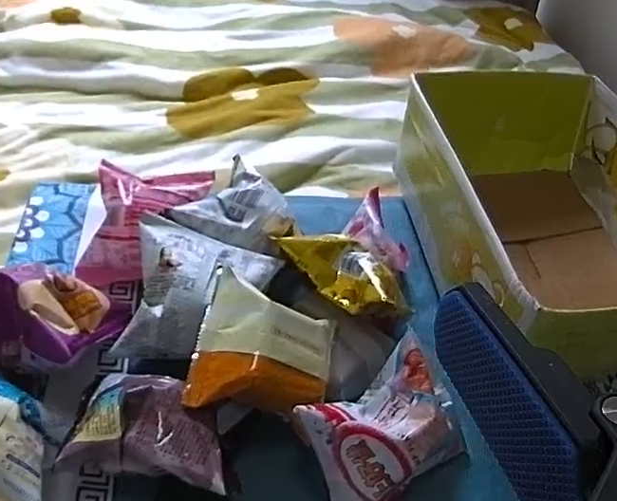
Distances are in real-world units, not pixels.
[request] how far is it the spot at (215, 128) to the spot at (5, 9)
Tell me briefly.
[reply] My estimate is 63.2 cm.
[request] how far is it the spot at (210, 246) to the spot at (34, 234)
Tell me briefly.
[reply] My estimate is 20.7 cm.
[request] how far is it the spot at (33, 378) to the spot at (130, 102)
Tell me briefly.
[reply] My estimate is 72.5 cm.
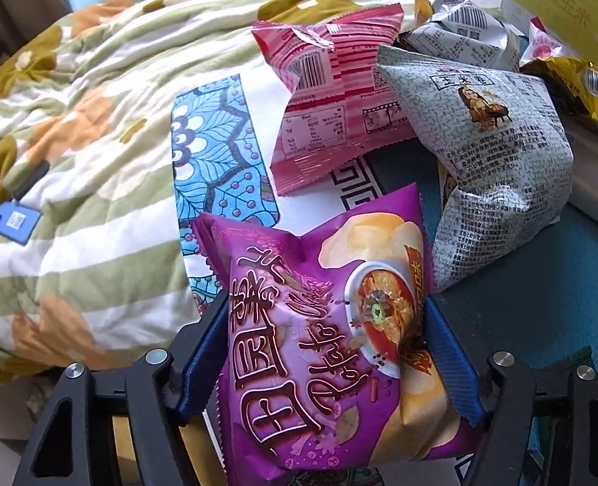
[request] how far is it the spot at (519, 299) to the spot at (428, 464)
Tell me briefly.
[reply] My estimate is 10.9 cm.
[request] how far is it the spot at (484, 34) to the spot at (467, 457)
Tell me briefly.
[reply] My estimate is 26.0 cm.
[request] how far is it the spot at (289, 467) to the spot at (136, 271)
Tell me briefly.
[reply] My estimate is 43.1 cm.
